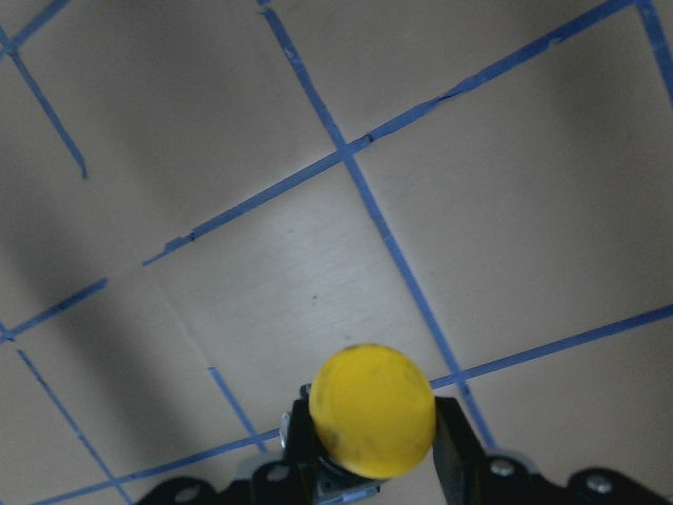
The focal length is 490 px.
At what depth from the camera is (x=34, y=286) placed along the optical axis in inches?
21.70

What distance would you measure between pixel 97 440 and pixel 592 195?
63.0 centimetres

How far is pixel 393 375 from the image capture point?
0.15 meters

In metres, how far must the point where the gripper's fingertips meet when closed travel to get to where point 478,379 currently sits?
0.33

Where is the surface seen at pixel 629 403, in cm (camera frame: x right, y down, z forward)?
(25.6, 13.8, 43.2)

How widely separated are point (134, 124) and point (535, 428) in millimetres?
474

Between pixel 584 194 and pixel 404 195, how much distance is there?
0.14 metres

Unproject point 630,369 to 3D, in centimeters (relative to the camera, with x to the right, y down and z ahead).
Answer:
(25.0, 10.5, 42.1)

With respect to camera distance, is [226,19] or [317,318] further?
[317,318]

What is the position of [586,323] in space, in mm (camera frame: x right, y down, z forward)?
(209, 64, 416)

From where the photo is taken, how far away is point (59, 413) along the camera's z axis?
61.8 cm

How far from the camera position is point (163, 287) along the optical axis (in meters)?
0.51

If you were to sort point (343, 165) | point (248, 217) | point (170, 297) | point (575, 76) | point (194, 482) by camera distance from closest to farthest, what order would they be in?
point (194, 482), point (575, 76), point (343, 165), point (248, 217), point (170, 297)

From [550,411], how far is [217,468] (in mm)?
386

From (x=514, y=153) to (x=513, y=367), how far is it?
197 mm

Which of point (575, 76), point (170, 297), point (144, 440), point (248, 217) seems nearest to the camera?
point (575, 76)

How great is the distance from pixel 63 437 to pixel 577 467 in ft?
2.02

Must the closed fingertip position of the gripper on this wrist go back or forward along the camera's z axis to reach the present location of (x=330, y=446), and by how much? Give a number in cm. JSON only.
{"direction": "back", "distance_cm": 2.1}

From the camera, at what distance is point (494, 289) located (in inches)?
16.70

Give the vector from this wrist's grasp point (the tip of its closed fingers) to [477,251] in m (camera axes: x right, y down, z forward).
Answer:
(0.105, -0.058, 0.257)

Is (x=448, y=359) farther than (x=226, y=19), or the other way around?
(x=448, y=359)

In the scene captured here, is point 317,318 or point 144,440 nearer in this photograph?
point 317,318

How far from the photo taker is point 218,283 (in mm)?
490

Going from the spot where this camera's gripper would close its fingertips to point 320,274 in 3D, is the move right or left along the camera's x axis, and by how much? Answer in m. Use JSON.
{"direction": "left", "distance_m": 0.032}

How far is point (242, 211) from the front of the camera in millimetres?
455

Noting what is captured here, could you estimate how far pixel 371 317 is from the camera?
46.3cm

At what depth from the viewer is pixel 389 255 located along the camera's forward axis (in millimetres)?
436
